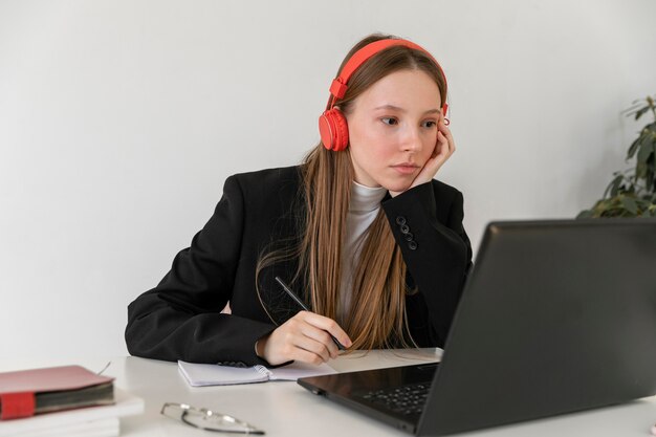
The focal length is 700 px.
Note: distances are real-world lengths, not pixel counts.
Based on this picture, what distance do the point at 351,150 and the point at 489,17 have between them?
1.14m

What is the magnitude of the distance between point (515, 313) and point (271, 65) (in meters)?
1.49

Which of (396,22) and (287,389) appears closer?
(287,389)

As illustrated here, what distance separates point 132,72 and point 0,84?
12.9 inches

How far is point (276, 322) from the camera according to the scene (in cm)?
163

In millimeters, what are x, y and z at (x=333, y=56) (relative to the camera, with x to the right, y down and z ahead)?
(18, -510, 2188)

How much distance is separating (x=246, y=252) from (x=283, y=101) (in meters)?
0.64

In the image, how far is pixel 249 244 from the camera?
164 centimetres

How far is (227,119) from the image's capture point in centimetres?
202

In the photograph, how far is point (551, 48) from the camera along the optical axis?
104 inches

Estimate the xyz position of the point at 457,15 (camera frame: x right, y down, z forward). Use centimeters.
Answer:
(45, -70, 241)

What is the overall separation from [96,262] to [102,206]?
0.15 metres

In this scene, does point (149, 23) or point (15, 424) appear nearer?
point (15, 424)

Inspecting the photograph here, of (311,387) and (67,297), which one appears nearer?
(311,387)

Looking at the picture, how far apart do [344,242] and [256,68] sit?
676mm

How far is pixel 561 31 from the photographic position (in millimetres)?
2650

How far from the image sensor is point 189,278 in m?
1.55

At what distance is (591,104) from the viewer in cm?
274

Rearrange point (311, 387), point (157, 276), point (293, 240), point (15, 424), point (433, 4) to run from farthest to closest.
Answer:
point (433, 4) → point (157, 276) → point (293, 240) → point (311, 387) → point (15, 424)

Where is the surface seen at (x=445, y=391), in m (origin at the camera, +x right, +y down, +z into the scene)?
(0.13, 0.19, 0.75)

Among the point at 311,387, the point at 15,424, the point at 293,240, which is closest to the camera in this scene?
the point at 15,424

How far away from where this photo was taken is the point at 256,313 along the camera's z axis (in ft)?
5.39

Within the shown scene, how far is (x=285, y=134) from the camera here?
6.93ft
